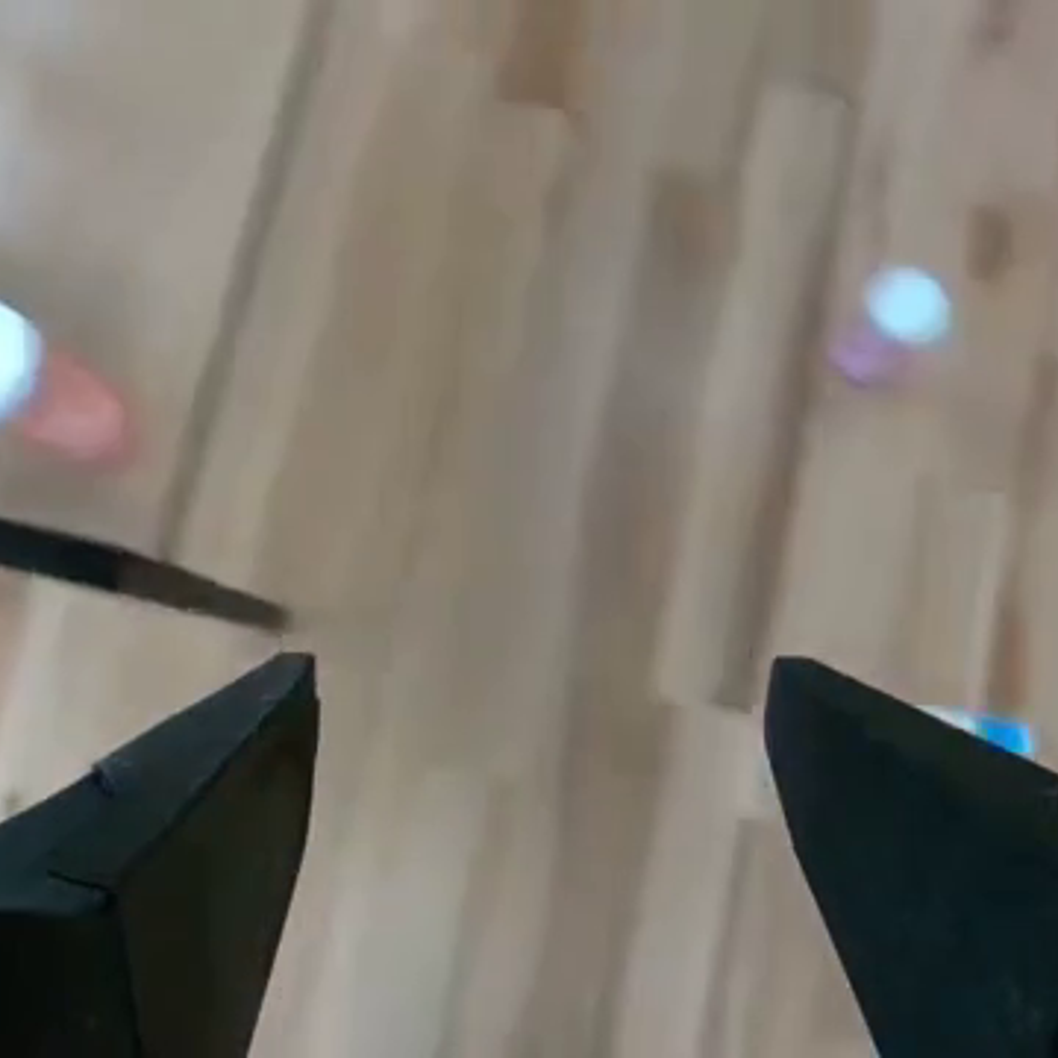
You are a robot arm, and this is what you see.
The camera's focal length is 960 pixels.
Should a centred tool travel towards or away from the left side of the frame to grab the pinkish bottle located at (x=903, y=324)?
away from
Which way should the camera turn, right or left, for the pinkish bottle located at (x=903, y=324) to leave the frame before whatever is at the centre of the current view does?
left
